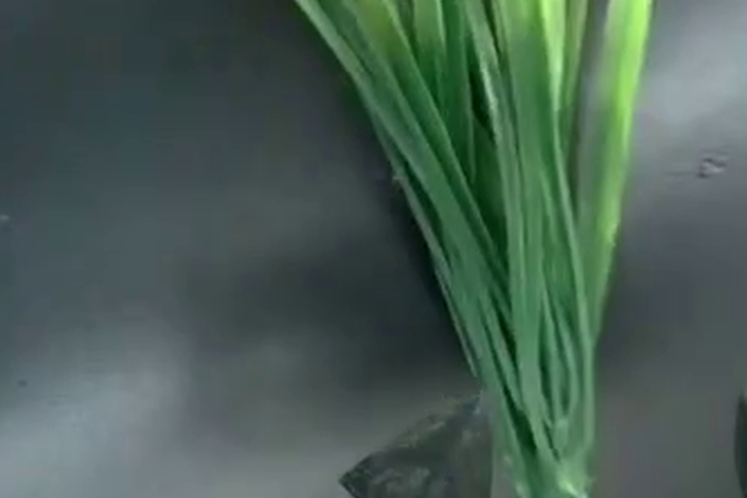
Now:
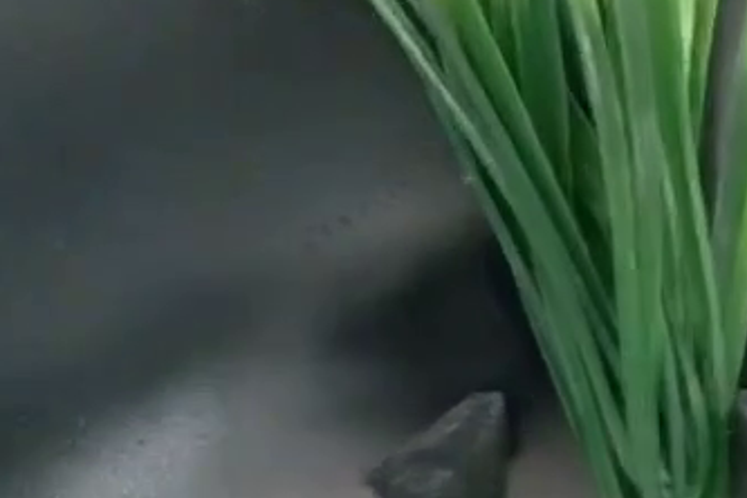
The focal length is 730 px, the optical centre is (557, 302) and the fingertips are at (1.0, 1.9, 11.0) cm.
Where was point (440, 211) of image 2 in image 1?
[347, 207]
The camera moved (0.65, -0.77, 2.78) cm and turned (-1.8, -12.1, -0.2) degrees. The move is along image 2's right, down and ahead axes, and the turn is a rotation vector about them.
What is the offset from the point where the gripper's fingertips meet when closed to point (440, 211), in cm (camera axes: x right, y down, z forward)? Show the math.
Same point in image 1: (347, 207)
Lens distortion: small
With the camera's turn undone = (347, 207) rotated by (1.8, 12.1, 0.2) degrees = (506, 187)
Disparity in x = 506 - 440 = 66 px
Pixels from centre = 506 - 557 = -51 px
Depth = (focal length * move right - pixels from centre * move ahead) / disparity = (730 * 0.65 - (-51) * 2.78) / 66 = (474.5 - (-141.78)) / 66 = 616.28 / 66 = 9.3 cm
Right of the camera = (x - centre x) * depth / focal length = (440 - 557) * 9.3 / 730 = -1.5 cm
Down from the camera = (y - centre y) * depth / focal length = (211 - 302) * 9.3 / 730 = -1.2 cm
From the fingertips = (right, down, depth) - fingertips = (-1.5, -1.2, 9.3) - (1.0, 1.9, 11.0) = (-2.5, -3.1, -1.7) cm
Would the fingertips close on that exact spot? no
